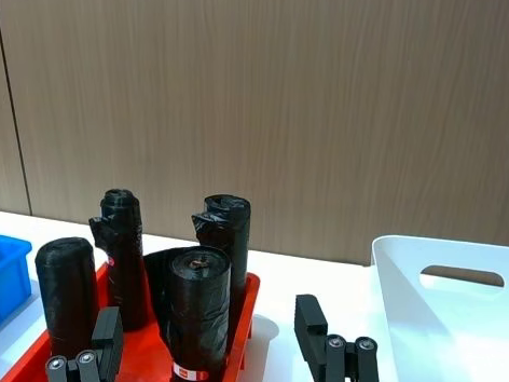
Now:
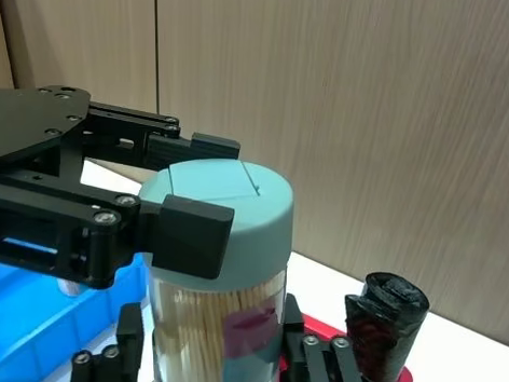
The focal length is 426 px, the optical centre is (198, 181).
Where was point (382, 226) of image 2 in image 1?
[226, 190]
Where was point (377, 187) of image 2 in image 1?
[215, 158]
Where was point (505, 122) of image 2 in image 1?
[286, 86]
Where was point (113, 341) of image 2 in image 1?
[3, 334]
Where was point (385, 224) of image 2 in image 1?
[228, 189]
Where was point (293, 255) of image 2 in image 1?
[164, 238]
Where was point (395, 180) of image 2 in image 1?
[226, 150]
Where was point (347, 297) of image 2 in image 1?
[193, 216]
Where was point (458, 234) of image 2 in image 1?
[280, 181]
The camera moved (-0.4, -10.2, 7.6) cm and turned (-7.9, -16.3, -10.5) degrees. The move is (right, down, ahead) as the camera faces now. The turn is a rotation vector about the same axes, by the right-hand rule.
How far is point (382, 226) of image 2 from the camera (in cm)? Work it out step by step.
In image 1: (226, 190)
Lens distortion: small
With the camera's turn undone = (226, 190) rotated by (7.9, 16.3, 10.5) degrees = (357, 147)
Shift in y = 147 - 226 = -79 px
Pixels from centre = 147 - 181 = -34 px
Depth = (focal length * move down - pixels from centre * move ahead) / shift = (426 * (-10.2) - (-34) * 7.6) / (-79) = (-4345.2 - (-258.4)) / (-79) = -4086.8 / (-79) = 51.7 cm
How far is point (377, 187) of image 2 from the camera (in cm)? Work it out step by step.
In image 1: (215, 158)
Lens distortion: small
With the camera's turn undone = (215, 158) rotated by (7.9, 16.3, 10.5) degrees = (352, 111)
Shift in y = 111 - 187 = -76 px
Pixels from centre = 111 - 181 = -70 px
Depth = (focal length * move down - pixels from centre * move ahead) / shift = (426 * (-10.2) - (-70) * 7.6) / (-76) = (-4345.2 - (-532)) / (-76) = -3813.2 / (-76) = 50.2 cm
